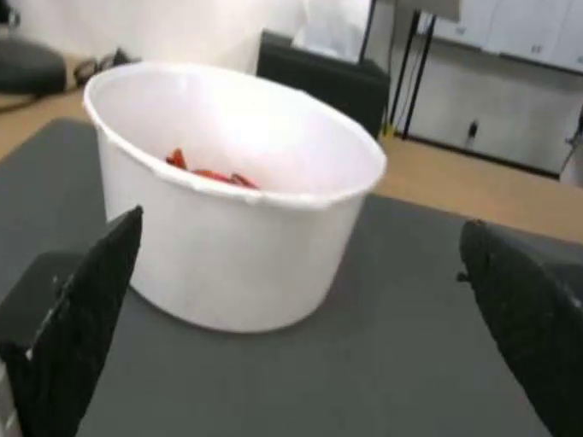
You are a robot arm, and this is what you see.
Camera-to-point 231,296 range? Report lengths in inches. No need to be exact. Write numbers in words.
Eleven inches

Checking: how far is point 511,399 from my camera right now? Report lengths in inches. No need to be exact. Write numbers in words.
Twelve inches

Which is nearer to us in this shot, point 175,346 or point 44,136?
Point 175,346

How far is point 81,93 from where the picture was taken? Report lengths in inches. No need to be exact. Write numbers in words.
Twenty-two inches

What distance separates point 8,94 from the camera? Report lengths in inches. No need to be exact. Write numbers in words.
Twenty inches

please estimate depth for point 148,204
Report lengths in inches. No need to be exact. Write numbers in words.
Ten inches

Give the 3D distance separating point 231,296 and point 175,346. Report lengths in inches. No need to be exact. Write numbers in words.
Two inches

